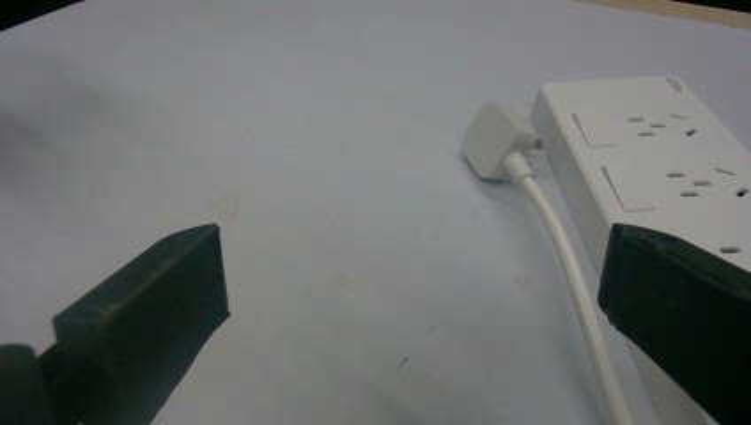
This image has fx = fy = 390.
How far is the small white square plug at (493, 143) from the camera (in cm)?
20.9
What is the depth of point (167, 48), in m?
0.361
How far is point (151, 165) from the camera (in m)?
0.254
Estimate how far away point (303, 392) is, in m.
0.157
